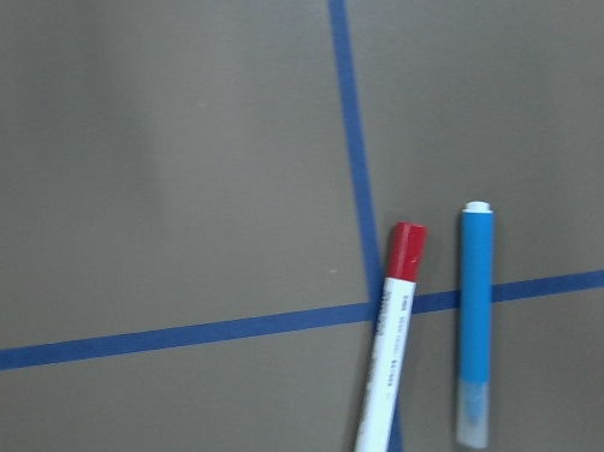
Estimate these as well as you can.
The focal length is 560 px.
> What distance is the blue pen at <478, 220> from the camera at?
0.304 m, roughly.
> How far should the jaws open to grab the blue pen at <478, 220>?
roughly 0.016 m
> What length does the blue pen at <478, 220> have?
Roughly 0.134 m.
